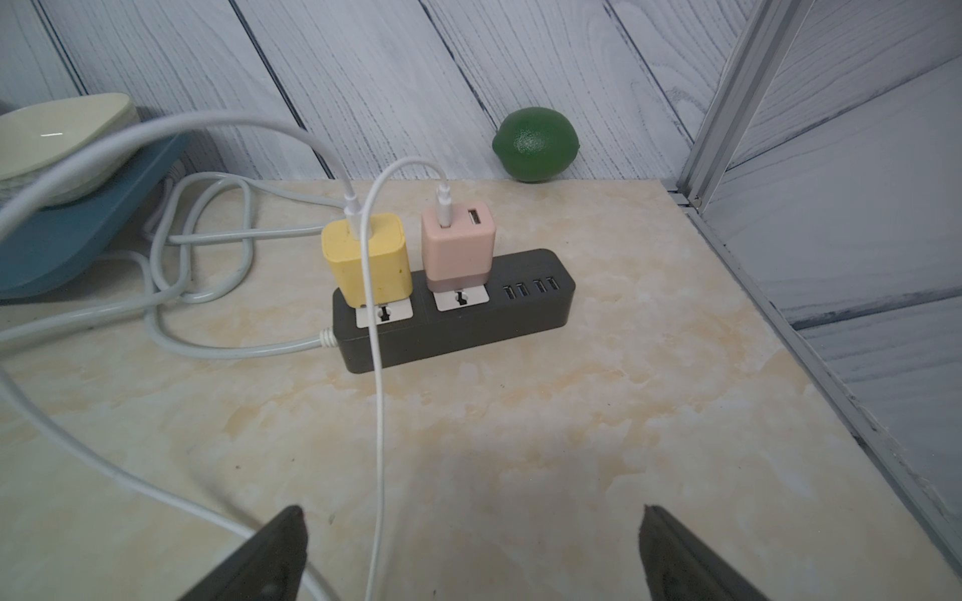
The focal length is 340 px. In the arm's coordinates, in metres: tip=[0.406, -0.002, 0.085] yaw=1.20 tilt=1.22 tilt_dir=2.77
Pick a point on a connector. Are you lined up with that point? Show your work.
Connector: at (459, 247)
Where the gripper would land if lowered straight down: (477, 563)
Error right in the image: about -0.010 m
Error up in the image: about 0.113 m
Image right, in the arm's axes = (cos(yaw), sin(yaw)) = (cos(1.20), sin(1.20)) = (0.362, 0.932)
Image up, in the arm's axes = (-sin(yaw), cos(yaw)) = (-0.932, 0.362)
Move = error right * image right + error up * image up = -0.010 * (0.362, 0.932) + 0.113 * (-0.932, 0.362) = (-0.109, 0.032) m
Goal = tip + move = (0.406, -0.002) + (-0.109, 0.032) = (0.297, 0.030) m
Length of the move = sqrt((-0.109)^2 + 0.032^2) = 0.114 m
Lined up (within 0.02 m)? 0.114 >= 0.02, so no
